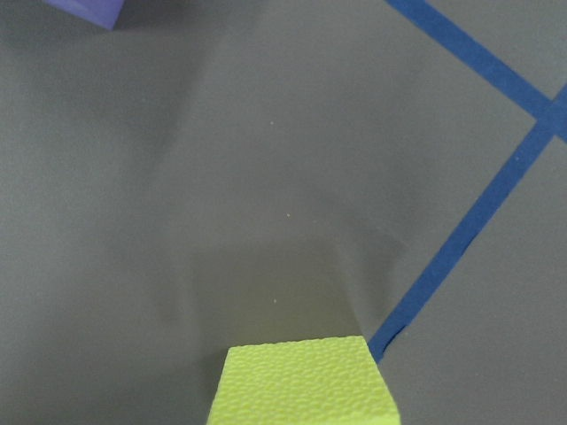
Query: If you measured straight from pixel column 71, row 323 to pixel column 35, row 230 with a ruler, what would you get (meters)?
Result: 0.044 m
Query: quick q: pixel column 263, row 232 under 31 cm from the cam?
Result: yep
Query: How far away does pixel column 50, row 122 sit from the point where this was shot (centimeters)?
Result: 17.4 cm
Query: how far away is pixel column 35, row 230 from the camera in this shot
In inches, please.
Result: 7.1 in
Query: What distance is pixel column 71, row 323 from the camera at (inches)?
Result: 7.3 in
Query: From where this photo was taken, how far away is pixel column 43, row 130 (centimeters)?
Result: 17.4 cm
